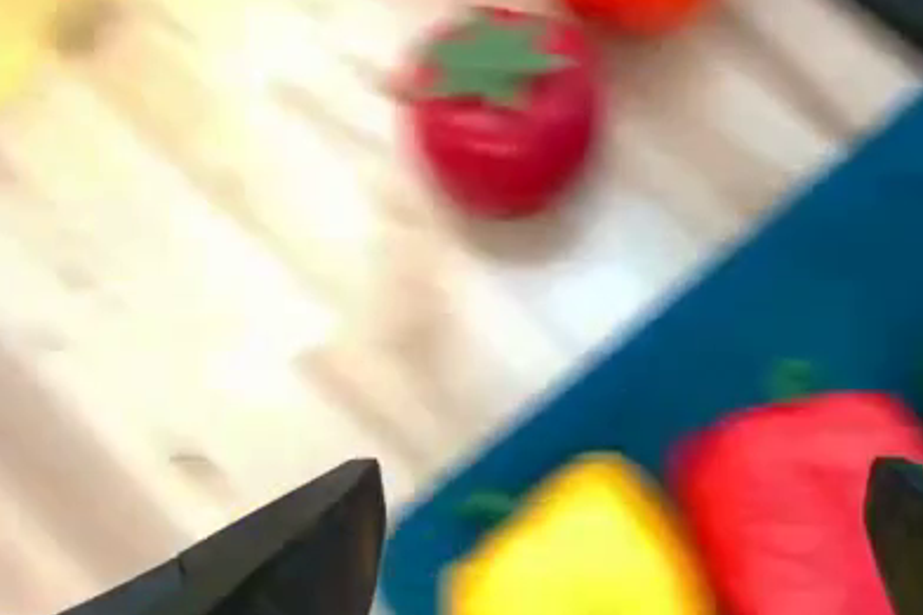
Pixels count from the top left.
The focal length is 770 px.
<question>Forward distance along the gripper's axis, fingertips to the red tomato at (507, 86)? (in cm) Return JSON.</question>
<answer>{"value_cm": 14.3}</answer>
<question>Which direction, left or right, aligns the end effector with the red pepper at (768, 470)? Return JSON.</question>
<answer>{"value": "right"}</answer>
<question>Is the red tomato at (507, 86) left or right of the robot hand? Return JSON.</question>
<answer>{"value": "left"}</answer>
